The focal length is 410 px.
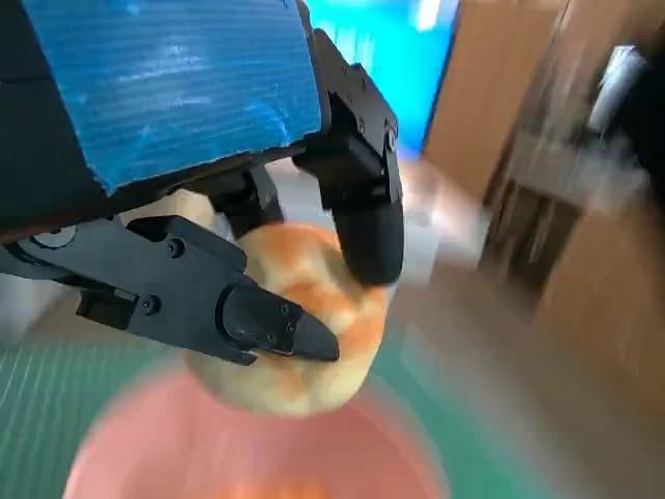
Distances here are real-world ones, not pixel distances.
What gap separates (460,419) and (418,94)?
0.84 m

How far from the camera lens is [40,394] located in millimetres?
324

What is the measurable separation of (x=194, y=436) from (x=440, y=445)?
23.3 centimetres

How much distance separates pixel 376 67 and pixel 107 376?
0.89 m

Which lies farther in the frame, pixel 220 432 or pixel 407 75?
pixel 407 75

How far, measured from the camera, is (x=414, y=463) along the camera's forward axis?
0.778 feet

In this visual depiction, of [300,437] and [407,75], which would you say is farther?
[407,75]

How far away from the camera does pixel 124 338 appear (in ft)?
1.34

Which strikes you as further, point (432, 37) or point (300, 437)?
point (432, 37)

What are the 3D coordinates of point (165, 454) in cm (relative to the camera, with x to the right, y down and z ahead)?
(-10.0, 12.3, 24.4)

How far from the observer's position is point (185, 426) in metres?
0.27

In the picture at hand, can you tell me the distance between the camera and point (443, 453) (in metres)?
0.38

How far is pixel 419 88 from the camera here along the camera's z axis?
1.02 metres

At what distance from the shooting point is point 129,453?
22.0 cm

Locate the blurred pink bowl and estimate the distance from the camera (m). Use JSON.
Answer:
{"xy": [136, 469], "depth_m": 0.221}

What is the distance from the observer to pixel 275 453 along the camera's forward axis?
27.9 centimetres

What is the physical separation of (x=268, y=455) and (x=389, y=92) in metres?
0.93

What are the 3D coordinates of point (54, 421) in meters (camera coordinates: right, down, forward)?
(-0.210, 0.128, 0.306)

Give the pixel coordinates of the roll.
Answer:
(301, 387)
